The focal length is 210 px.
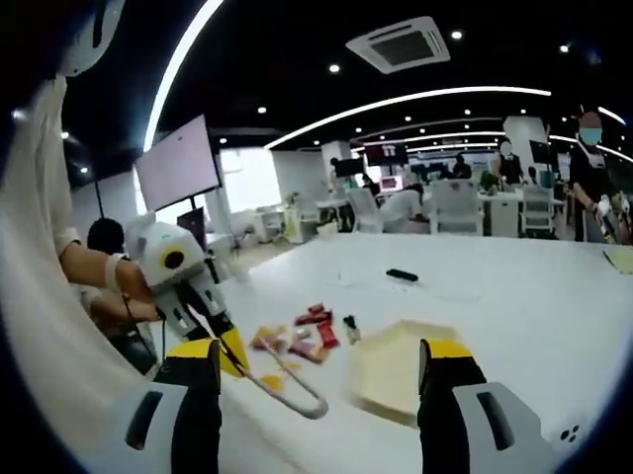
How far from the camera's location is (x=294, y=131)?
462.2cm

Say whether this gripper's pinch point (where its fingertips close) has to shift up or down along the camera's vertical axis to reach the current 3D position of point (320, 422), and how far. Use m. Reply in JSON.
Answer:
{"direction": "down", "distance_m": 0.207}

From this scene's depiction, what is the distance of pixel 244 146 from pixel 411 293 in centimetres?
580.2

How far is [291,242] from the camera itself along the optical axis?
462.1cm

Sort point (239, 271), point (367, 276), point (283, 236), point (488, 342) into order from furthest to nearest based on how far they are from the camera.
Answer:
point (283, 236)
point (239, 271)
point (367, 276)
point (488, 342)

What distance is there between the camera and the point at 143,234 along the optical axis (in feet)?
0.524

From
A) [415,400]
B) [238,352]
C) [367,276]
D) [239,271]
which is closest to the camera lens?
[238,352]

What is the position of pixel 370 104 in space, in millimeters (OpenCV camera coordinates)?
(976, -2732, 3314)

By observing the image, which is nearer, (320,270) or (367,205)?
(320,270)

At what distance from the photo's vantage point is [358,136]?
18.451 feet

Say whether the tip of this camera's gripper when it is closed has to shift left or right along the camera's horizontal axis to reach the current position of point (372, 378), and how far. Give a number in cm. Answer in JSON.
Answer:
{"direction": "right", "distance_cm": 7.6}

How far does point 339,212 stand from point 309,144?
336.9cm

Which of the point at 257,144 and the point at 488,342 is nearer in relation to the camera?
the point at 488,342

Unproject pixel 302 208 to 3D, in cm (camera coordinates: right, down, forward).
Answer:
(-35.3, -71.5, 411.4)

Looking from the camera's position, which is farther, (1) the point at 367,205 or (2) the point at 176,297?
(1) the point at 367,205

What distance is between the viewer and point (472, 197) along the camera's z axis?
1503mm

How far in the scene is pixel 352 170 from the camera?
13.328 ft

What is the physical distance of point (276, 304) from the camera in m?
0.608

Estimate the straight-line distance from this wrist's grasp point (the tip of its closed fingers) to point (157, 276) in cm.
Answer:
18.3

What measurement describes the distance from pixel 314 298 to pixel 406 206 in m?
1.875

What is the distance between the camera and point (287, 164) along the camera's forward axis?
19.634ft

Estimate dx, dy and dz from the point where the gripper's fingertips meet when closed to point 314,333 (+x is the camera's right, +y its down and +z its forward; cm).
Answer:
(-2.5, 14.9, 32.6)

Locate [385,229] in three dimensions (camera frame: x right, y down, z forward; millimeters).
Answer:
(663, -155, 2060)

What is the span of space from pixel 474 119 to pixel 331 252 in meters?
5.555

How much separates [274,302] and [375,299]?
30.5 centimetres

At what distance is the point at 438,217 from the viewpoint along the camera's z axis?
1.716m

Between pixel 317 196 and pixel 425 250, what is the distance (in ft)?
20.205
